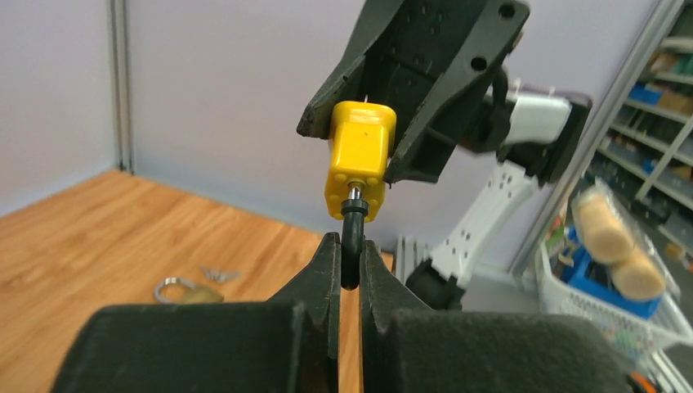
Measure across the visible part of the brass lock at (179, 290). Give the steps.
Real span ≈ 9.2 cm
Edges: (154, 290), (214, 290)
Apparent span = 214 − 154 = 60 px
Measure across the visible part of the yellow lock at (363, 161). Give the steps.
Real span ≈ 2.1 cm
Edges: (331, 158), (386, 164)
Apparent span = √((386 − 331)² + (164 − 158)²) = 55 px
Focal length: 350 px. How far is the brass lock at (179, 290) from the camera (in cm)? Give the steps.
Depth = focal length × real span ÷ apparent span = 350 × 9.2 ÷ 60 = 53.7 cm
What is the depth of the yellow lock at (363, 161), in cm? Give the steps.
Depth = focal length × real span ÷ apparent span = 350 × 2.1 ÷ 55 = 13.4 cm
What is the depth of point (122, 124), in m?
0.847
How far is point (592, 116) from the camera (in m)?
0.691
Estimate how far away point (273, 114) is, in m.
0.801
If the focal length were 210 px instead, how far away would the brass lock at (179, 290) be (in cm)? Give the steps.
Depth = focal length × real span ÷ apparent span = 210 × 9.2 ÷ 60 = 32.2 cm
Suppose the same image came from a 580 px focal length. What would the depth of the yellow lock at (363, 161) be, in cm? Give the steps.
Depth = focal length × real span ÷ apparent span = 580 × 2.1 ÷ 55 = 22.1 cm
